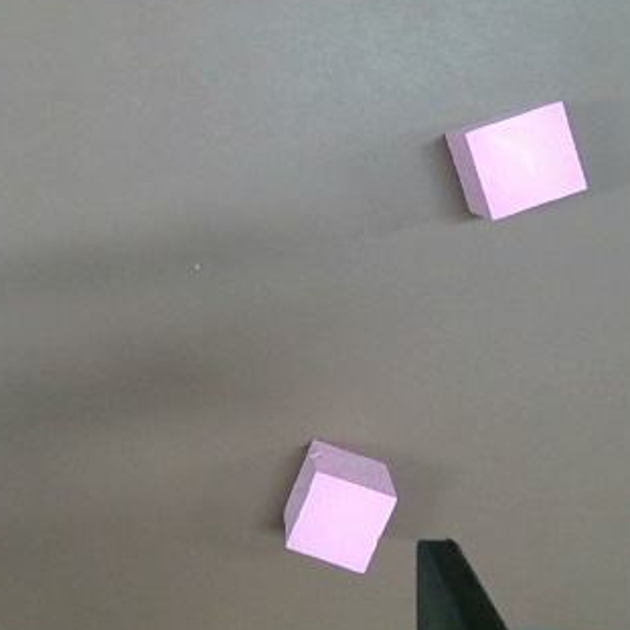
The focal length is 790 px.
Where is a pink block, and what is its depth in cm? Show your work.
Location: (341, 505)
Edges: (322, 558), (358, 455)
Apparent span = sqrt((358 - 322)^2 + (558 - 455)^2) = 109 px
True span ≈ 7.7 cm
Depth = focal length * true span / apparent span = 790 * 7.7 / 109 = 55.8 cm
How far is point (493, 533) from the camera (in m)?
0.598
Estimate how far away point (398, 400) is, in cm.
58.4
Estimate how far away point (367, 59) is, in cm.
54.4
